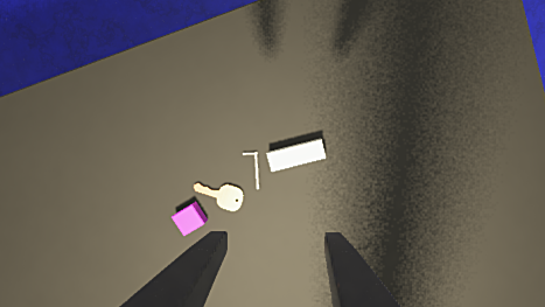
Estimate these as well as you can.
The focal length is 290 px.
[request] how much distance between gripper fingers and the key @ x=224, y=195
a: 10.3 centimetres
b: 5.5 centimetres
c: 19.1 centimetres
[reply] c: 19.1 centimetres
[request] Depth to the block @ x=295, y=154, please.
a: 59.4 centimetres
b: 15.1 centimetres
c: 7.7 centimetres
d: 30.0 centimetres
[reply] d: 30.0 centimetres
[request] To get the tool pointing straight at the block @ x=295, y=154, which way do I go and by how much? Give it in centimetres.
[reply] Right: 0.8 centimetres; up: 0.9 centimetres.
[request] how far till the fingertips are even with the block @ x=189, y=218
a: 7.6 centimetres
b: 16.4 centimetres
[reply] b: 16.4 centimetres
